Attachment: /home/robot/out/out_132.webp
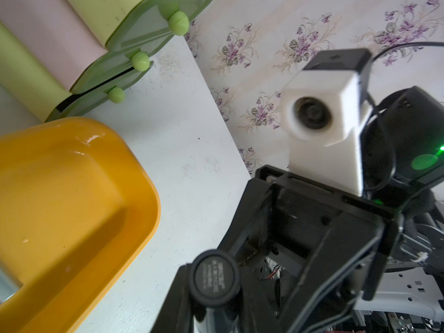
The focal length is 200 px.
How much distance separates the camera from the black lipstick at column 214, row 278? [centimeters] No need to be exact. 7
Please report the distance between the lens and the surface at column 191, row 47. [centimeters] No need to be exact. 71
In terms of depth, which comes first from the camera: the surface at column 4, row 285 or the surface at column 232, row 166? surface at column 4, row 285
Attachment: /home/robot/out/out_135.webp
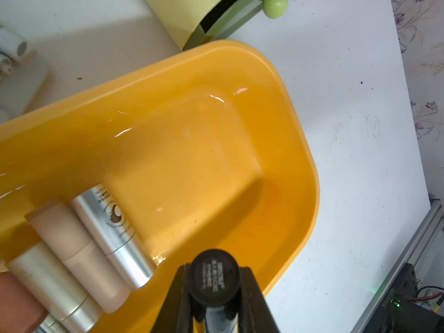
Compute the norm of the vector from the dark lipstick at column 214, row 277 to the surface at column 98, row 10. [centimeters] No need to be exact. 19
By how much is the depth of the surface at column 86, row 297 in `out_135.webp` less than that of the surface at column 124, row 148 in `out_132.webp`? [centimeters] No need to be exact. 13
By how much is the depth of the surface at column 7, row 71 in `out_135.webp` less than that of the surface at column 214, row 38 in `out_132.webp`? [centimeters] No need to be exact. 55
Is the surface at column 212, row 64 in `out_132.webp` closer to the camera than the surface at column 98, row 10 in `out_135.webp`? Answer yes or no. no
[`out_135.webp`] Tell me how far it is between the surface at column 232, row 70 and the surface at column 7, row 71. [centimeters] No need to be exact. 14
